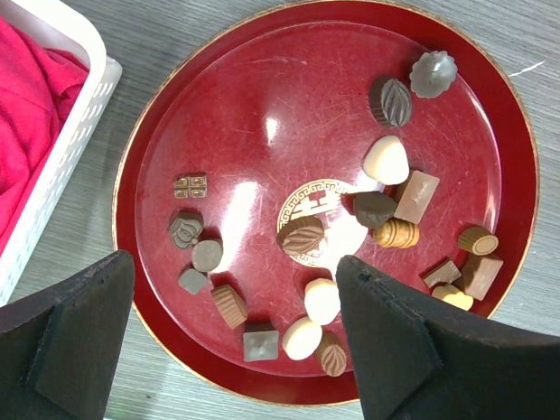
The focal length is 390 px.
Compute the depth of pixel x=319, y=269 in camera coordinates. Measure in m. 0.313 meters
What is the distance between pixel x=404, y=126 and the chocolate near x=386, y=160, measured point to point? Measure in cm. 3.1 centimeters
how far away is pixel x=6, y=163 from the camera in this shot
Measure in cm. 19.7 centimeters
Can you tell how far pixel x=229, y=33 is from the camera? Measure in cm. 23.4 centimeters
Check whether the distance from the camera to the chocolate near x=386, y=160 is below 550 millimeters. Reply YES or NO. YES
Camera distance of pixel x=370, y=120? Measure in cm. 28.4 centimeters
